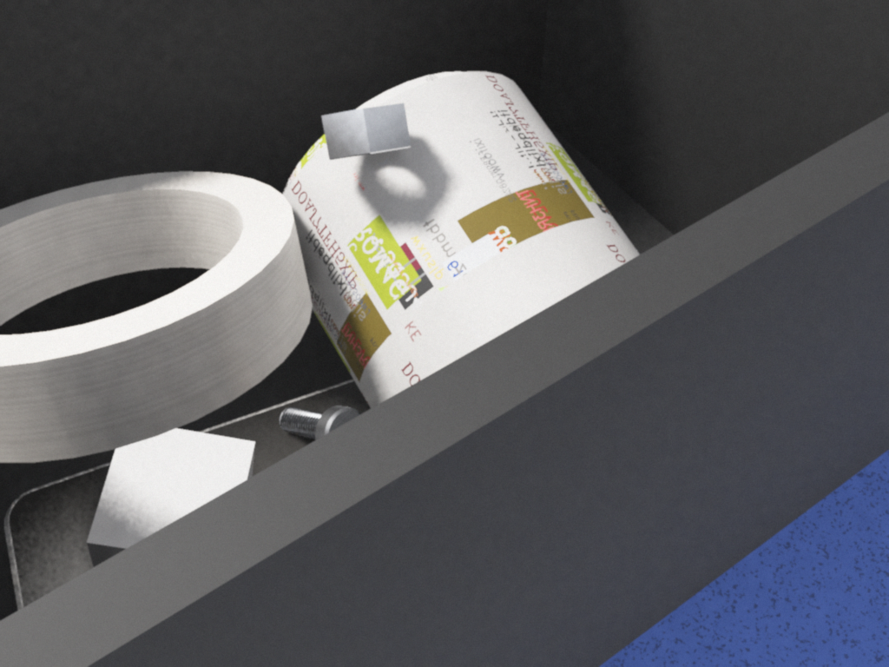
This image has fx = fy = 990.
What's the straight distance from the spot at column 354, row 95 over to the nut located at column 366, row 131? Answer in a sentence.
The spot at column 354, row 95 and the nut located at column 366, row 131 are 12.5 cm apart.
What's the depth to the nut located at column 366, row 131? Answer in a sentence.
The depth of the nut located at column 366, row 131 is 22.2 cm.
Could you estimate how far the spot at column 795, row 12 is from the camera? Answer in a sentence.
Looking through the camera, the spot at column 795, row 12 is about 27.4 cm away.
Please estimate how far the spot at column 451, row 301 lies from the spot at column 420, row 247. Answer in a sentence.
The distance of the spot at column 451, row 301 from the spot at column 420, row 247 is about 1.6 cm.
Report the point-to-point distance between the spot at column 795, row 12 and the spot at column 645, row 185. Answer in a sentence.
The straight-line distance between the spot at column 795, row 12 and the spot at column 645, row 185 is 10.5 cm.
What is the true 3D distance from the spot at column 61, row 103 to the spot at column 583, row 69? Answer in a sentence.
From the spot at column 61, row 103 to the spot at column 583, row 69 it is 18.7 cm.
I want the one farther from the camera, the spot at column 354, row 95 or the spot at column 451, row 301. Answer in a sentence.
Of the pair the spot at column 354, row 95 and the spot at column 451, row 301, the one farther out is the spot at column 354, row 95.
